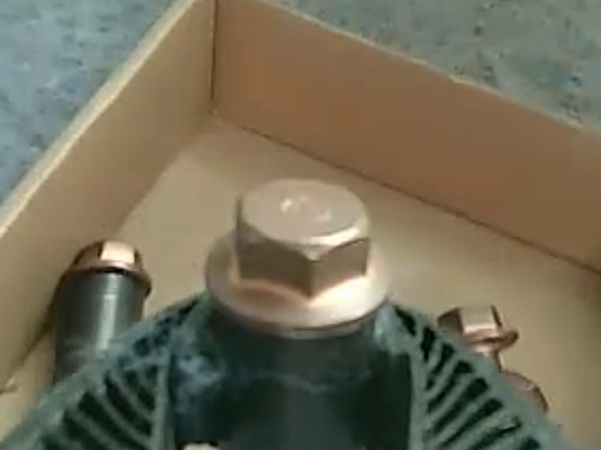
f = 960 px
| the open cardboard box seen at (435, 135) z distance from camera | 0.256 m |
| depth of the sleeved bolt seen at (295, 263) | 0.102 m |
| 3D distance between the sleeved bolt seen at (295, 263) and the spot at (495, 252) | 0.177 m |
